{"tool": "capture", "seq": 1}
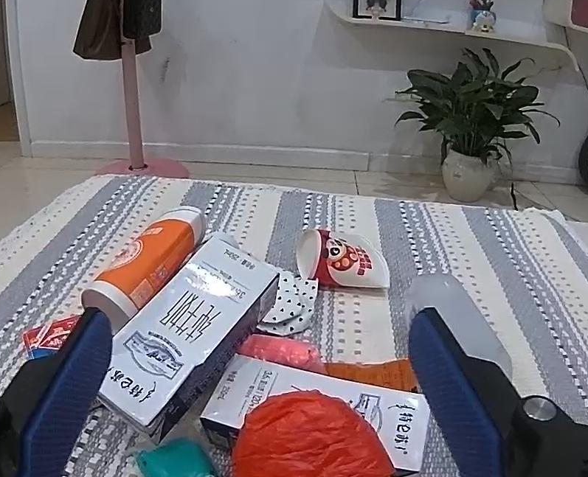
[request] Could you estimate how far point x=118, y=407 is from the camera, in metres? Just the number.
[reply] 0.222
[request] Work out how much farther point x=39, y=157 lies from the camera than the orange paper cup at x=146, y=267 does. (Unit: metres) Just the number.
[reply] 1.507
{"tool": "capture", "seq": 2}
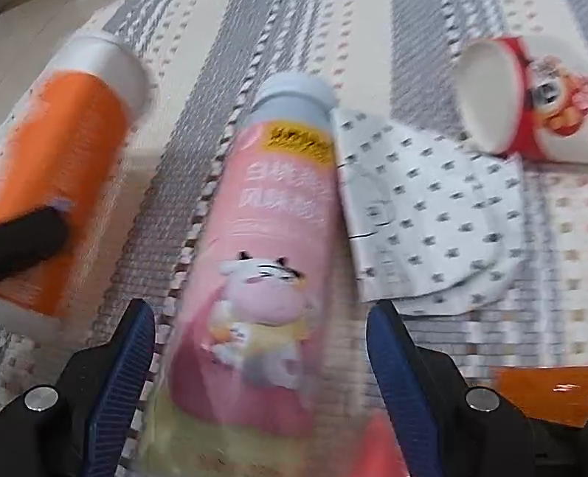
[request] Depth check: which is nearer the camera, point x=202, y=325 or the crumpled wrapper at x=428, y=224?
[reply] point x=202, y=325
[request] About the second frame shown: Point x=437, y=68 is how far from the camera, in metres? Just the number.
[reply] 0.214
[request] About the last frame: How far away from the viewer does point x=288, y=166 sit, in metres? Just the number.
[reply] 0.154
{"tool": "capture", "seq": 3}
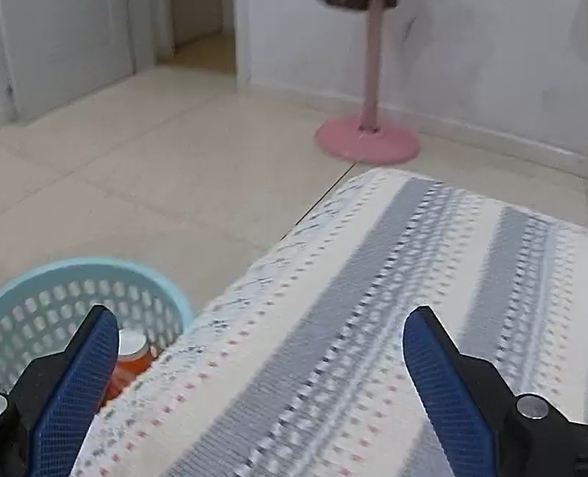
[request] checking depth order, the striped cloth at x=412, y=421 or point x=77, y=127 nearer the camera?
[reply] striped cloth at x=412, y=421
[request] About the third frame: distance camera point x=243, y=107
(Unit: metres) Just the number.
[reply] 1.854
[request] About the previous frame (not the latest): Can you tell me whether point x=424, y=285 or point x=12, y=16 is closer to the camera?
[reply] point x=424, y=285
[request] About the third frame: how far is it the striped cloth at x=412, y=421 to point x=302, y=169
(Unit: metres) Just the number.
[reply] 1.173
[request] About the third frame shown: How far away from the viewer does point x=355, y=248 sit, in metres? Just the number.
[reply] 0.429
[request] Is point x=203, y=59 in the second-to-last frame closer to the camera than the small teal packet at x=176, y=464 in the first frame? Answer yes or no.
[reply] no
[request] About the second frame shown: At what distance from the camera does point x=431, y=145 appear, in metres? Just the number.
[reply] 0.175
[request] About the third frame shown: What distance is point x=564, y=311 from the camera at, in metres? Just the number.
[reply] 0.360
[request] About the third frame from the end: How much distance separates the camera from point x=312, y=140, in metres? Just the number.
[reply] 1.744
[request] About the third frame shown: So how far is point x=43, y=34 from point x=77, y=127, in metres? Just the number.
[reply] 0.512
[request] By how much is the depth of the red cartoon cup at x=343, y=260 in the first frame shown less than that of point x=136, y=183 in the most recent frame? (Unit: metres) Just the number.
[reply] 0.929
